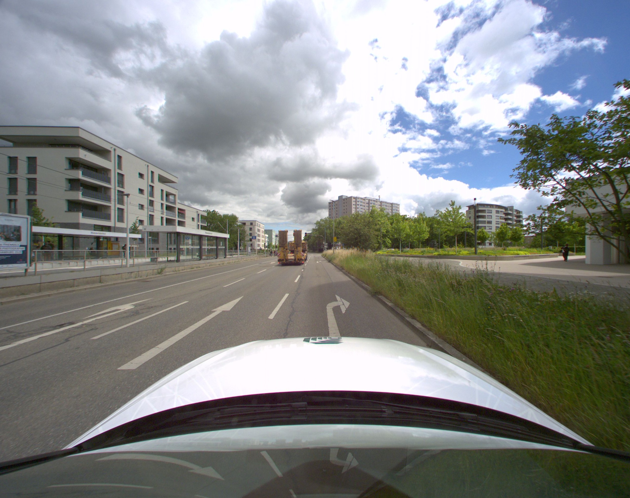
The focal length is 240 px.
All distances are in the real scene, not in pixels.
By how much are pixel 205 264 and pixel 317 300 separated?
713 inches

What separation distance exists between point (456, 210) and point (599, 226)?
25600 mm

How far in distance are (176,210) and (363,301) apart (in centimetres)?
6013

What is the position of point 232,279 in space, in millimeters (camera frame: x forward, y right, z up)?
(13101, -4852, -1720)

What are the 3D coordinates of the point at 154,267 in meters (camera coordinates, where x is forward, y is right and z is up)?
(14.96, -10.47, -1.24)

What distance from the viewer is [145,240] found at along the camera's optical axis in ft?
147

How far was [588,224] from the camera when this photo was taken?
3577mm

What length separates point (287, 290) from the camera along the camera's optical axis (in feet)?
28.5

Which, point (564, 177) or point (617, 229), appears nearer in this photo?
point (617, 229)

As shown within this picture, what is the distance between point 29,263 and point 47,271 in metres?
2.66

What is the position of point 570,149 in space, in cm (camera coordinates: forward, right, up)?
(329, 350, 135)

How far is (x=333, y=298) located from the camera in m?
7.23

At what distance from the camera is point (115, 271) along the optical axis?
12.0m

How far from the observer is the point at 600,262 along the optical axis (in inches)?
641

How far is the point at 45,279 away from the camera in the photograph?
29.2 feet

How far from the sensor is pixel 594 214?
3.82 metres

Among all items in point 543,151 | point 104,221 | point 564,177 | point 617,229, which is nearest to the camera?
point 543,151

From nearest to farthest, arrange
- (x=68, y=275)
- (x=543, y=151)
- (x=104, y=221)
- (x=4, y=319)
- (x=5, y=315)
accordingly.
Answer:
(x=543, y=151) < (x=4, y=319) < (x=5, y=315) < (x=68, y=275) < (x=104, y=221)

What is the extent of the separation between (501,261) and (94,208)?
54.3 m

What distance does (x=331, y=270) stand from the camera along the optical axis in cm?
1704

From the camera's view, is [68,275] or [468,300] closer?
[468,300]

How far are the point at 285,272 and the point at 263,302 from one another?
9345 millimetres

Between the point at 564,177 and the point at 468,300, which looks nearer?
the point at 468,300
